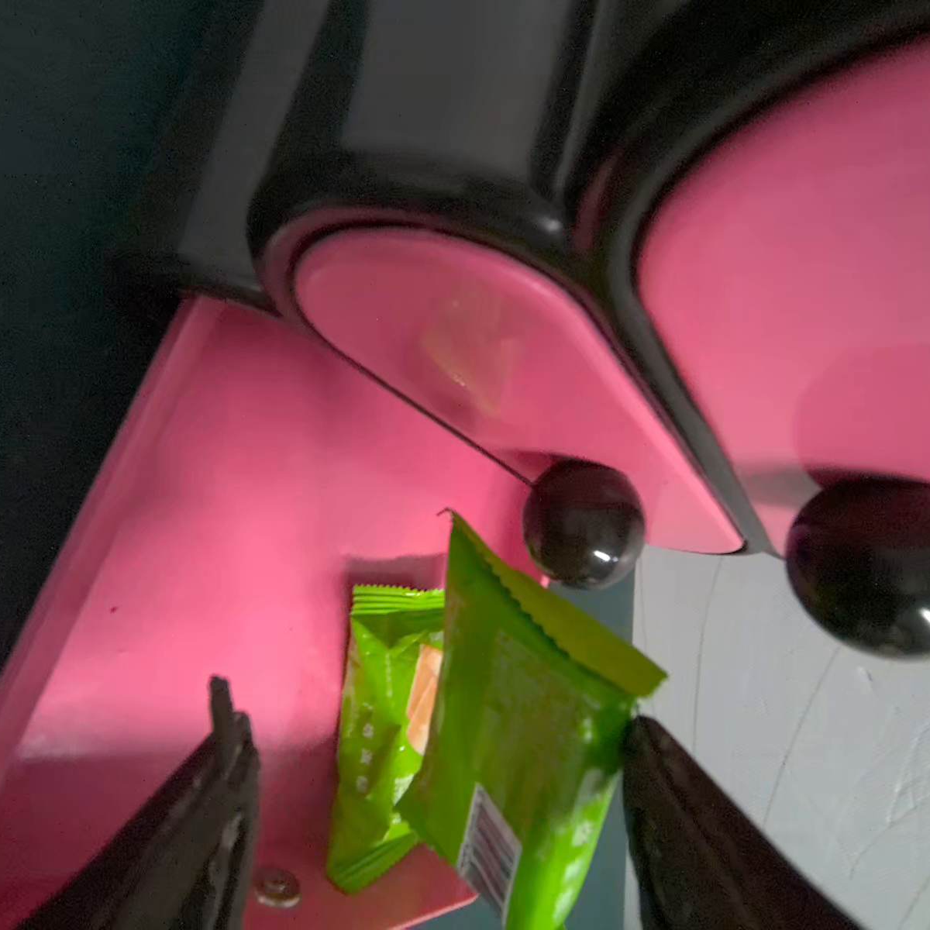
What advance is still needed to bring the fingertips level with the green cookie packet at pixel 391,676?
[a] 8.7 cm
[b] 5.9 cm
[c] 2.7 cm
[d] 4.0 cm
Answer: [b] 5.9 cm
How far left/right must the TCP travel to sit in line with the green cookie packet at pixel 391,676? In centimetres, please.
Answer: Left by 1.7 cm
